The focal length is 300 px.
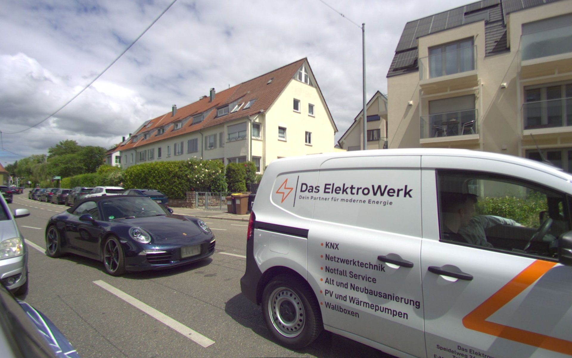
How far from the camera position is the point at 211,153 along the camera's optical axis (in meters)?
31.8

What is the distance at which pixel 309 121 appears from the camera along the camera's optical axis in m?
30.5

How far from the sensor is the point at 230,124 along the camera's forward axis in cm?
2704

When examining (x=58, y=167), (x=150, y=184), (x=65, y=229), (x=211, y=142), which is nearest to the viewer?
(x=65, y=229)

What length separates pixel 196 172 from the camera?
19.9 meters

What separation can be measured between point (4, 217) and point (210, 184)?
16482mm

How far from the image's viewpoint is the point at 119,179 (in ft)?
87.5

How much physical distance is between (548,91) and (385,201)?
612 inches

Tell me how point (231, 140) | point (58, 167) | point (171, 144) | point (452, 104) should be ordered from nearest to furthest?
1. point (452, 104)
2. point (231, 140)
3. point (171, 144)
4. point (58, 167)

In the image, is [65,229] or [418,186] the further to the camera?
[65,229]

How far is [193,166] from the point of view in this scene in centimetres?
2040

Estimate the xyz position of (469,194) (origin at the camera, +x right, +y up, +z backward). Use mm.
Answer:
(1275, -111, -2020)

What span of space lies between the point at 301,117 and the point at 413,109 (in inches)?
589

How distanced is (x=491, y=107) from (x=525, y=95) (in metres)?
1.33

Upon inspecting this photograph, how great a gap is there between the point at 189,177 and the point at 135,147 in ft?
103

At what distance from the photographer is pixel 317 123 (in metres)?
31.4

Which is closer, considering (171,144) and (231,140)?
(231,140)

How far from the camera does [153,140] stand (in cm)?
4259

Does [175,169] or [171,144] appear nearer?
[175,169]

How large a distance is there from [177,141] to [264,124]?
16269mm

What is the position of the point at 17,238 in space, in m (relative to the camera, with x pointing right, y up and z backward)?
(-3.41, -0.76, -3.83)

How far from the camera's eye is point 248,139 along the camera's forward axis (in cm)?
2520

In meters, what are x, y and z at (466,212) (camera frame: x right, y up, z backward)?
(1.32, -0.24, -2.12)
